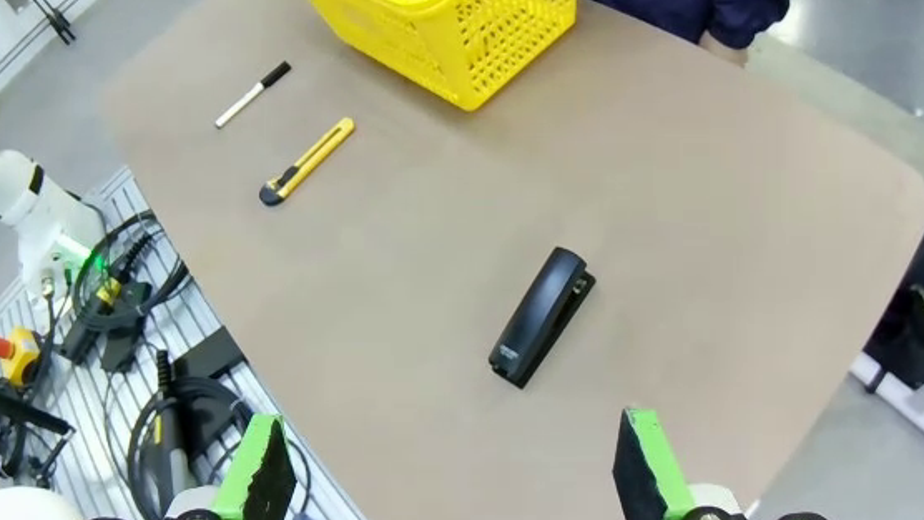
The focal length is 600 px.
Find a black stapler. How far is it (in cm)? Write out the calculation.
Location: (564, 281)
Endpoints: (501, 376), (579, 258)
Span in pixels = sqrt((579 - 501)^2 + (376 - 258)^2) = 141 px
True span: about 11.5 cm
Depth = focal length * true span / span in pixels = 600 * 11.5 / 141 = 48.9 cm
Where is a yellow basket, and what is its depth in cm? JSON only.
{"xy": [456, 5], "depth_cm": 52.5}
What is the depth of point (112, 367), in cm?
81.3
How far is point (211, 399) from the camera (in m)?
0.732
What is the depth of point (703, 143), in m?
0.570
